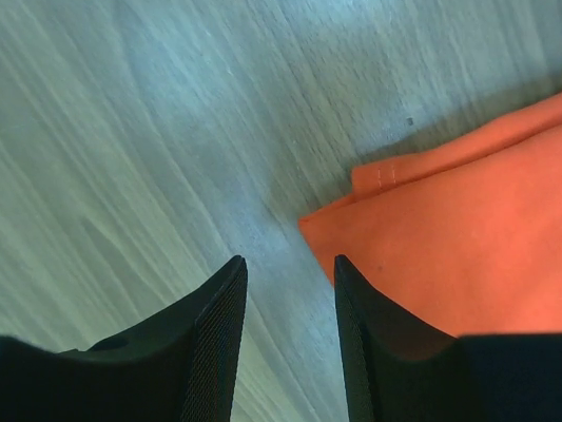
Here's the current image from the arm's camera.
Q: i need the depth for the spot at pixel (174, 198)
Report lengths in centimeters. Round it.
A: 18 centimeters
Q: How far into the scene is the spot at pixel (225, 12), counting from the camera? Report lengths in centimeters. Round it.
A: 15 centimeters
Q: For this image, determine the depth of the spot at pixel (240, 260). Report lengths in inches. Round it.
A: 6 inches
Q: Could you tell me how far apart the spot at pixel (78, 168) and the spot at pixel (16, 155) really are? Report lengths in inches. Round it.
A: 1 inch
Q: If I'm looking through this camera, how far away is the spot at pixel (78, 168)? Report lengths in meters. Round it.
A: 0.19 meters
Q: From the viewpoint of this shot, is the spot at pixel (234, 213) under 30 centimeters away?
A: yes
